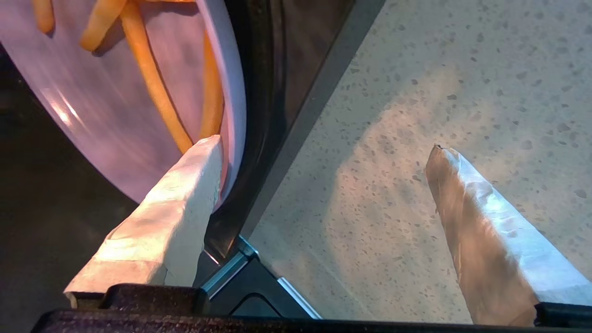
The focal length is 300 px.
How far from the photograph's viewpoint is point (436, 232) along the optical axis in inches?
6.82

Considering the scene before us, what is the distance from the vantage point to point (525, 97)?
0.389 ft

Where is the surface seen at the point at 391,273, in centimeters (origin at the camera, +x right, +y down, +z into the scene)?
(6.6, 7.5, 20.9)

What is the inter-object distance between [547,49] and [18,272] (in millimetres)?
380

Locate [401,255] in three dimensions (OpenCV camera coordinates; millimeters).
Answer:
(69, 58, 196)

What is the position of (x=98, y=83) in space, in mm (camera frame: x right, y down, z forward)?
(-137, -59, 204)

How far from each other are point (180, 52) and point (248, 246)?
194 mm

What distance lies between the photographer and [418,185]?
0.164 meters

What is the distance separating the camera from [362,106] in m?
0.159

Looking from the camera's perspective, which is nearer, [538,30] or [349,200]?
[538,30]

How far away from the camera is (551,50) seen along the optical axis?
10.8cm

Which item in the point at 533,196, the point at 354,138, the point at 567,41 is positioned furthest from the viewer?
the point at 354,138

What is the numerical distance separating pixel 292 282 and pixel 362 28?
0.233 m

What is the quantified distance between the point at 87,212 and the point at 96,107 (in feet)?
0.393

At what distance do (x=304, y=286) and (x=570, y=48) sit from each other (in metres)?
0.251

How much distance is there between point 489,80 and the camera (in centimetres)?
12.2

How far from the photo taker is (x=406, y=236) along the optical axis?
186 millimetres

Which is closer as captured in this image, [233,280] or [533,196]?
[533,196]

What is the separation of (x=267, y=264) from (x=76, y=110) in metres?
0.206

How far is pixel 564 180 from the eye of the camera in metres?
0.125

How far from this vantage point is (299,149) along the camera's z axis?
19.8cm

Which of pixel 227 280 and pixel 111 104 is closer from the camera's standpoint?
pixel 111 104

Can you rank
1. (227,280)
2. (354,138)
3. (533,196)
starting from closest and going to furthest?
(533,196), (354,138), (227,280)
